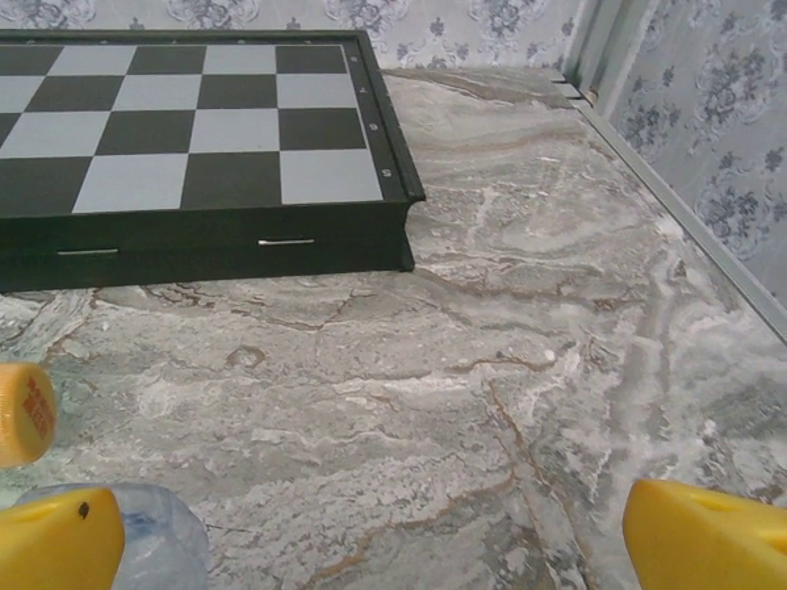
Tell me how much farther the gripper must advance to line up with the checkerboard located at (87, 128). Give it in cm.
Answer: ~18.0 centimetres.
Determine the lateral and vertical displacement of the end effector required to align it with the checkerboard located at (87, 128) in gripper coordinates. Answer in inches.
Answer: 5.1 inches left and 2.0 inches up.
